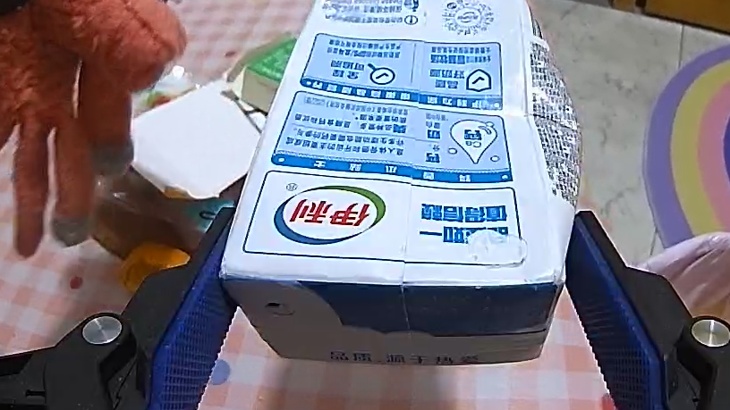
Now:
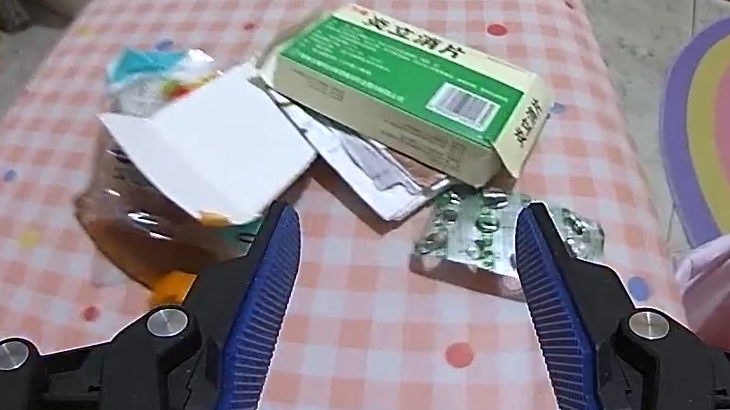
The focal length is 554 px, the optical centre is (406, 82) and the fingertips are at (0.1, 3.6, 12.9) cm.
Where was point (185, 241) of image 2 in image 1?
[153, 215]
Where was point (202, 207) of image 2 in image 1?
[167, 184]
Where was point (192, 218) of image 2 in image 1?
[160, 193]
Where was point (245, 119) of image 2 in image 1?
[215, 124]
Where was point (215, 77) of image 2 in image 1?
[192, 90]
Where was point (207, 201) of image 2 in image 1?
[172, 181]
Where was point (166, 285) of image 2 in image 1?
[138, 254]
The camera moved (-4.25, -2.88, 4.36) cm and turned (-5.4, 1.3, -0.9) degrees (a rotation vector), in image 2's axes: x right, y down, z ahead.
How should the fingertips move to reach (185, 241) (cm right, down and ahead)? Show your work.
Same point in image 1: (153, 215)
Lens distortion: noticeable, but triangulation still works here
Corrected for the turn = (153, 215) rotated by (5.4, -1.3, 0.9) degrees = (141, 158)
Parallax in y = 158 - 241 = -83 px
Pixels from centre = 158 - 82 = 76 px
Depth = (focal length * move down - pixels from centre * move ahead) / parallax = (554 * (-2.88) - 76 * 4.36) / (-83) = (-1595.52 - 331.36) / (-83) = -1926.88 / (-83) = 23.2 cm
Right of the camera: about -10.1 cm
Down from the camera: about 7.3 cm
From the fingertips = (right, down, depth) - fingertips = (-10.1, 7.3, 23.2) - (0.1, 3.6, 12.9) = (-10.2, 3.7, 10.3) cm
Is that point where the fingertips would close? no
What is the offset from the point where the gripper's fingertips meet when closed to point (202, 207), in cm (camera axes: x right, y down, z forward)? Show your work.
Same point in image 1: (167, 184)
Lens distortion: noticeable, but triangulation still works here
Corrected for the turn = (167, 184) rotated by (5.4, -1.3, 0.9) degrees = (154, 128)
Parallax in y = 128 - 207 = -79 px
Pixels from centre = 128 - 82 = 46 px
Depth = (focal length * move down - pixels from centre * move ahead) / parallax = (554 * (-2.88) - 46 * 4.36) / (-79) = (-1595.52 - 200.56) / (-79) = -1796.08 / (-79) = 22.7 cm
Right of the camera: about -9.0 cm
Down from the camera: about 5.5 cm
From the fingertips = (right, down, depth) - fingertips = (-9.0, 5.5, 22.7) - (0.1, 3.6, 12.9) = (-9.1, 1.9, 9.8) cm
Is that point where the fingertips would close? no
